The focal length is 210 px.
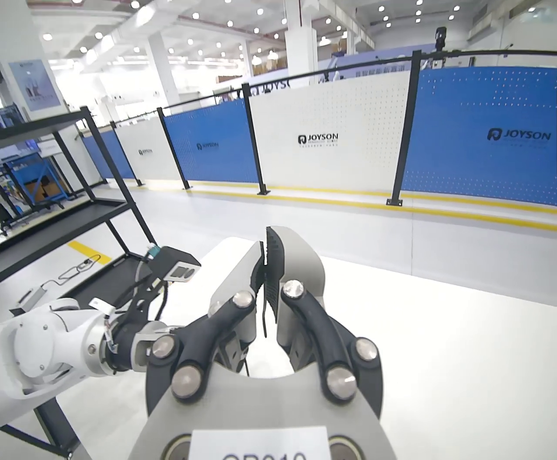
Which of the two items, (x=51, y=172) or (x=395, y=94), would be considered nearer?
(x=395, y=94)

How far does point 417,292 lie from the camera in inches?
17.84

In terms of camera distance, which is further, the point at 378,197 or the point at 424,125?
the point at 378,197

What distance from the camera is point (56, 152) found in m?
2.27

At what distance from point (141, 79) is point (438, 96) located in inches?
231.95

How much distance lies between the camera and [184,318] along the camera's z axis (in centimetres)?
50.0

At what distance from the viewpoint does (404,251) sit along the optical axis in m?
1.51

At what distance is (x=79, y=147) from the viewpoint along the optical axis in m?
3.08

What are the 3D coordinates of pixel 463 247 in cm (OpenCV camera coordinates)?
(141.0, 11.3, 143.8)

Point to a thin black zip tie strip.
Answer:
(264,323)

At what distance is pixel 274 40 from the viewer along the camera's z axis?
5106 millimetres

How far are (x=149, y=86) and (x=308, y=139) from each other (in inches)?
191.09

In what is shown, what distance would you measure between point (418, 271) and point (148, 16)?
526.5 cm

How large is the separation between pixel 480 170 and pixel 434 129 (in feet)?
1.66

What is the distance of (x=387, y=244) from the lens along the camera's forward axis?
161.1cm

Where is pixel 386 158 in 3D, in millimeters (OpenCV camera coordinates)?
(1078, -656, 1870)

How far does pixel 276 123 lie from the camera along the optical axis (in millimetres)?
2230

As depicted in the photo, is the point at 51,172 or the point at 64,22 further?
the point at 64,22
